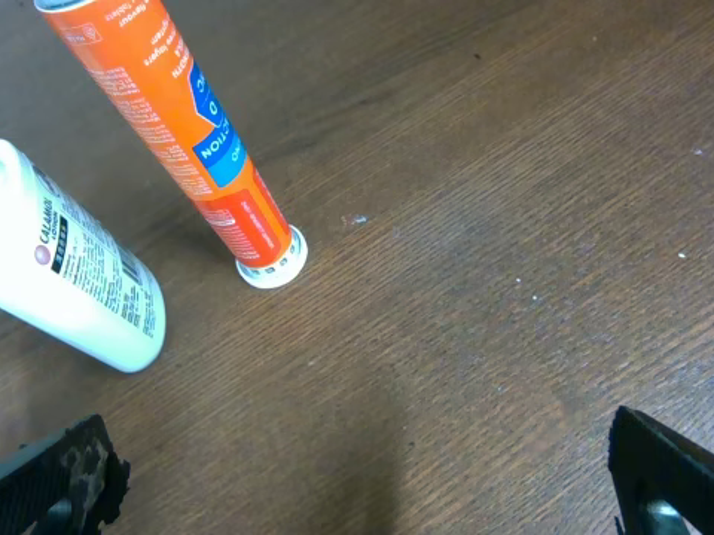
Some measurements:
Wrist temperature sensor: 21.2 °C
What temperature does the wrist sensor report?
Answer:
21.2 °C
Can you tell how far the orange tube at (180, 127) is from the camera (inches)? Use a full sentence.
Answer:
The orange tube at (180, 127) lies at roughly 5.7 in from the camera.
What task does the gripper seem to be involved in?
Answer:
Probably picking up or moving containers
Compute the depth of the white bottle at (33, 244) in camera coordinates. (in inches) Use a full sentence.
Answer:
The estimated depth of the white bottle at (33, 244) from the camera is 5.9 in.
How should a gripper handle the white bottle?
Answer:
Grip gently around its body, without squeezing hard
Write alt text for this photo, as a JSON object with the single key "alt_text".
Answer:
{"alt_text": "An orange tube and a white bottle lie on a dark wooden surface, with black gripper fingers at the lower corners."}
